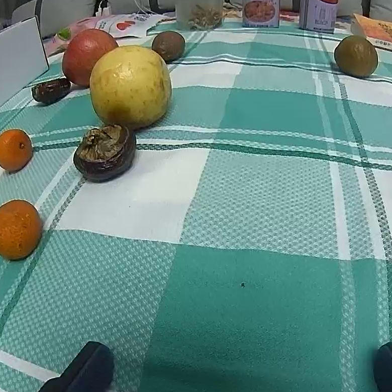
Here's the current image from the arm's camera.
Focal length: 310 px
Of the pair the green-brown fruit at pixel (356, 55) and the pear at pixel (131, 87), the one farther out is the green-brown fruit.
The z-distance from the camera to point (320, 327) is 10.2 centimetres.
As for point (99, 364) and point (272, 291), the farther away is point (272, 291).
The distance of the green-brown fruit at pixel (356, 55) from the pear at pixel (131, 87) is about 23.2 centimetres.
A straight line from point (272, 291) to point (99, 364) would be 7.2 centimetres long.
